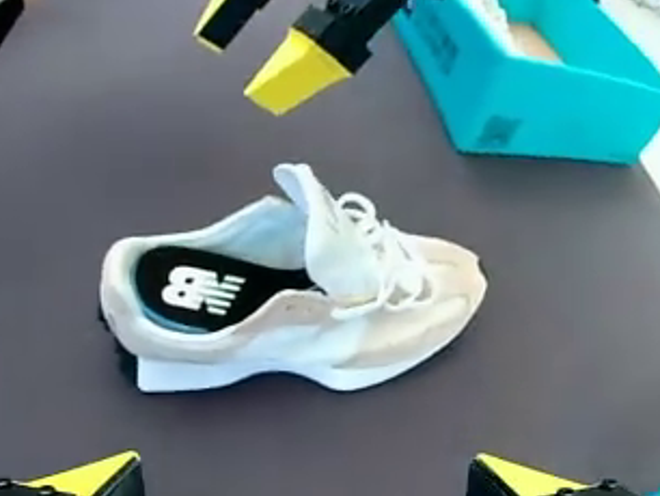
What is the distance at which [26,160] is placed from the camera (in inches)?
17.05

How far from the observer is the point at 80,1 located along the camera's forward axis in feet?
2.131

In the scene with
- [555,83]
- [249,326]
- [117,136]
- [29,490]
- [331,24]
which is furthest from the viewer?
[117,136]

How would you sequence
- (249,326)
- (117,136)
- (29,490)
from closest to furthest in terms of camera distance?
(29,490), (249,326), (117,136)

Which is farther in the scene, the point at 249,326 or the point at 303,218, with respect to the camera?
the point at 303,218

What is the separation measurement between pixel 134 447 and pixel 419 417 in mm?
222

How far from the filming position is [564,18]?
631mm

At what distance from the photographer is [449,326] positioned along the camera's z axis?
0.325 m

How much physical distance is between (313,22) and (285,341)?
187 millimetres

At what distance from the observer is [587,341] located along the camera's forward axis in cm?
38.8

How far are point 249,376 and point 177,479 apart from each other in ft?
0.321

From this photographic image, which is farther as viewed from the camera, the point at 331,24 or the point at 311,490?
the point at 311,490

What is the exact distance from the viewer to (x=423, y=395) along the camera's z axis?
1.127 feet

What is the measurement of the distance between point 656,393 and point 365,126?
433mm

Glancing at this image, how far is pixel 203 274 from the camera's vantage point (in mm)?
291

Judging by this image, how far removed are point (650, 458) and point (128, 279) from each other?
0.477m

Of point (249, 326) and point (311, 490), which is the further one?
point (311, 490)

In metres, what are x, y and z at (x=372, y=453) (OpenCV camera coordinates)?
(0.033, 0.153, 0.314)

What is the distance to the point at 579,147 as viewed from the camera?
50.7 cm

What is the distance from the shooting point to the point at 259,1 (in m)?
0.238

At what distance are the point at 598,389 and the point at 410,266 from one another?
237 millimetres

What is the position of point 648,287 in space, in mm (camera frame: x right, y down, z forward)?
(373, 35, 436)

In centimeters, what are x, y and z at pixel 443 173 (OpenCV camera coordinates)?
(12.2, -8.2, 47.7)
